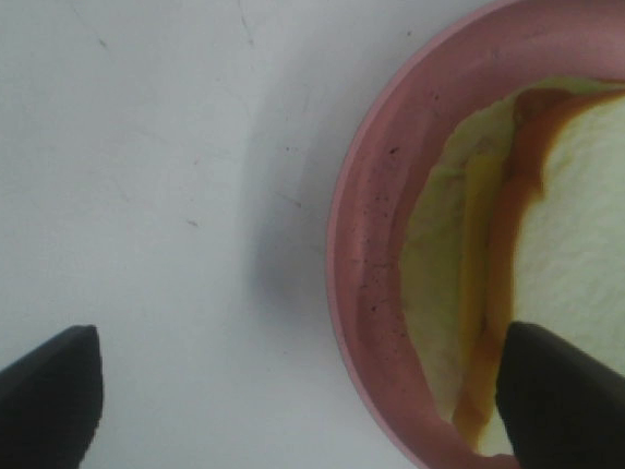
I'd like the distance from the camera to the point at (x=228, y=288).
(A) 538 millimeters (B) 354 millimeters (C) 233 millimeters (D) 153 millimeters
(C) 233 millimeters
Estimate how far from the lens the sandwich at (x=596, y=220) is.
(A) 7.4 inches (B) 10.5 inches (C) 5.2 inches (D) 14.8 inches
(A) 7.4 inches
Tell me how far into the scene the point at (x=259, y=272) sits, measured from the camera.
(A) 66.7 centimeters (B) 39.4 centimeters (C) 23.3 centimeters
(C) 23.3 centimeters
